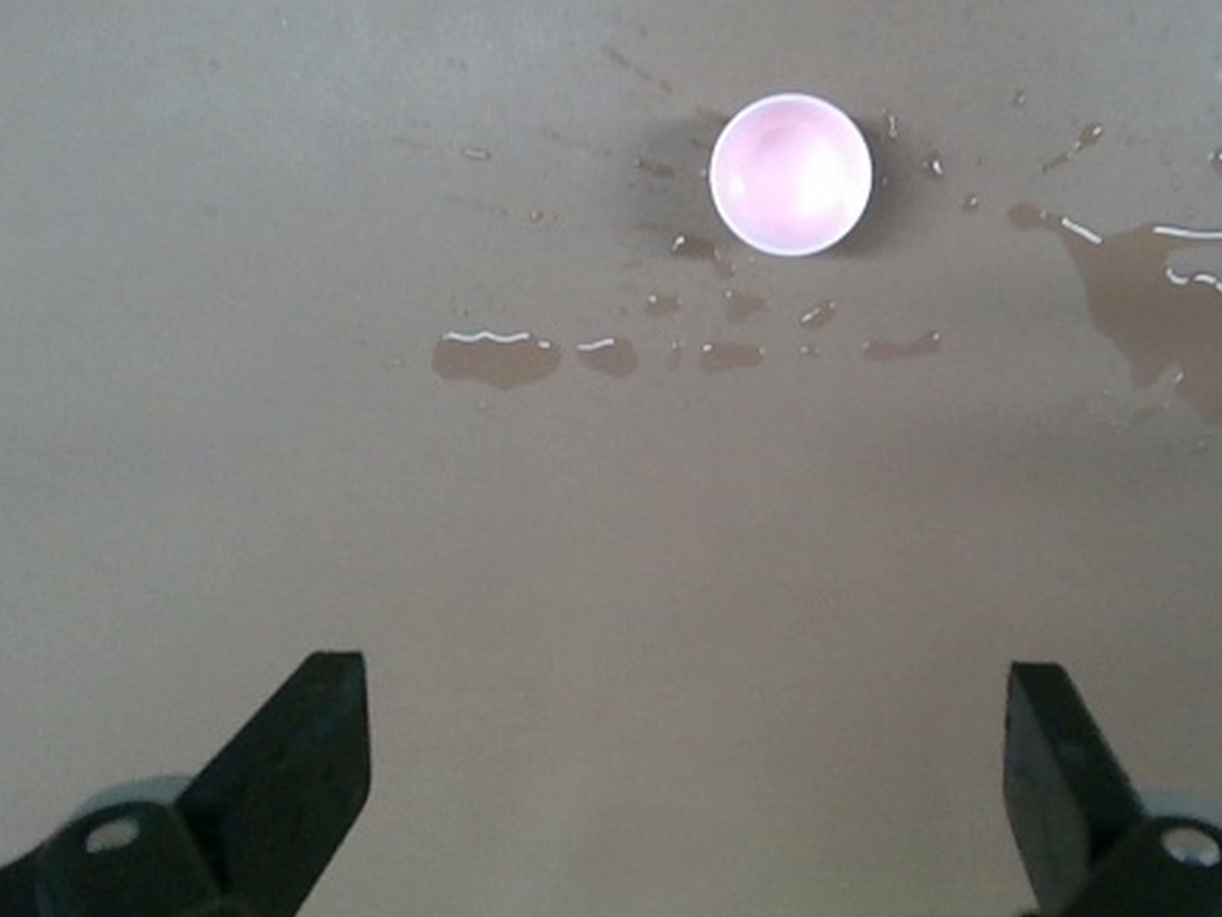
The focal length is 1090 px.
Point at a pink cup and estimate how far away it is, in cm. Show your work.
Pixel: (788, 161)
Opposite edges: (710, 173), (870, 173)
Size in pixels = 870 - 710 = 160 px
True size ≈ 7.9 cm
Depth = focal length × true size / size in pixels = 1090 × 7.9 / 160 = 53.8 cm
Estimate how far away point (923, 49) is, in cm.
59.5
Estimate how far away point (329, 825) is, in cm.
13.6
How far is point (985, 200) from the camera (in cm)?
60.7
